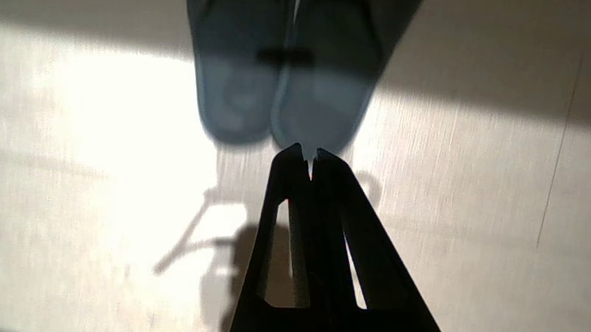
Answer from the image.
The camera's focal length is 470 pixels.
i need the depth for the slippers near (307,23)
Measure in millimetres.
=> 425
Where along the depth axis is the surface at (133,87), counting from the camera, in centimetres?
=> 44
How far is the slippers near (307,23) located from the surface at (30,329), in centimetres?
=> 40
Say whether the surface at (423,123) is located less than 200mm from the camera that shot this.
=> no
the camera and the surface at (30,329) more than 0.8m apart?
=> no
